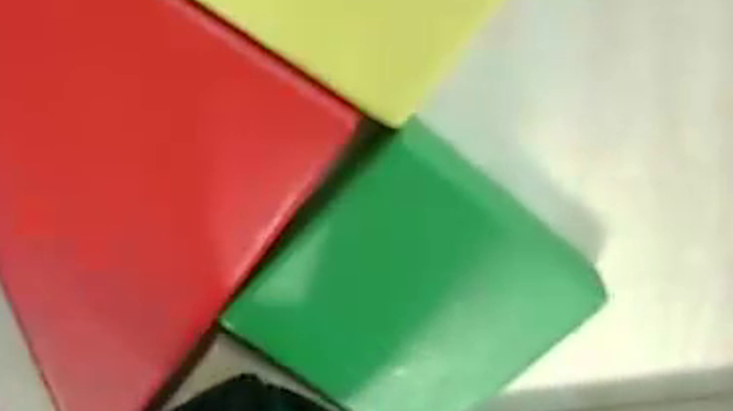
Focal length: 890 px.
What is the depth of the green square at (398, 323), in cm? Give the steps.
Actual size ≈ 3.5 cm
Endpoints: (332, 398), (512, 196)
Apparent size = √((512 − 332)² + (398 − 196)²) = 271 px
Distance = focal length × actual size / apparent size = 890 × 3.5 / 271 = 11.5 cm
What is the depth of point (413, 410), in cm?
11.8
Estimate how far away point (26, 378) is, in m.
0.120
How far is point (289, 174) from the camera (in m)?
0.101
